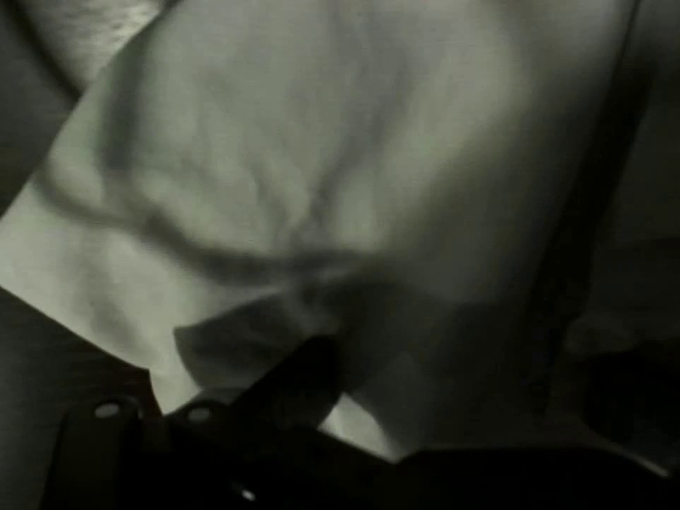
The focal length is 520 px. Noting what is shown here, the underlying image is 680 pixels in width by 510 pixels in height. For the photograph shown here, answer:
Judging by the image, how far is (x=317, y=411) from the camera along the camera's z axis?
96 millimetres

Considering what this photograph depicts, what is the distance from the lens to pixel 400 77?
11.1cm

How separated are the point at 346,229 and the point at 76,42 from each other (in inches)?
2.80

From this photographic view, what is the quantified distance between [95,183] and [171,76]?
33 millimetres

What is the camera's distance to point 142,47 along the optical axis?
0.113 metres

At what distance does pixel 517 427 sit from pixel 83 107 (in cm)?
13.5

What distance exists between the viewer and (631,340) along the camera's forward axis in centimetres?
13.0

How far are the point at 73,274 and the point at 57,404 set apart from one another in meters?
0.051

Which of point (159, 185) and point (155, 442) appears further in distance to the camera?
point (159, 185)

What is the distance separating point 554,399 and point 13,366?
154 millimetres

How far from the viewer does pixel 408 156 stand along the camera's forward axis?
0.117 meters

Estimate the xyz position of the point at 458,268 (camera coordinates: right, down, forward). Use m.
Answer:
(0.028, 0.003, 0.123)

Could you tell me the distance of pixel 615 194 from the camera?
0.391ft

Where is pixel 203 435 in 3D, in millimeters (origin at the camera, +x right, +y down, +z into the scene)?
(-25, 33, 96)

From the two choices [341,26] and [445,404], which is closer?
[341,26]

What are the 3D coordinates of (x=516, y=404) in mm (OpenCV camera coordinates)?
(47, 40, 138)

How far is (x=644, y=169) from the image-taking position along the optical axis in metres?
0.116

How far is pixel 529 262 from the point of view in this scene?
12.2cm

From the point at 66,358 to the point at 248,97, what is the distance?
9.5 centimetres

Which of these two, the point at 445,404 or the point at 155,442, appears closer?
the point at 155,442

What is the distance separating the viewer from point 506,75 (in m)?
0.107
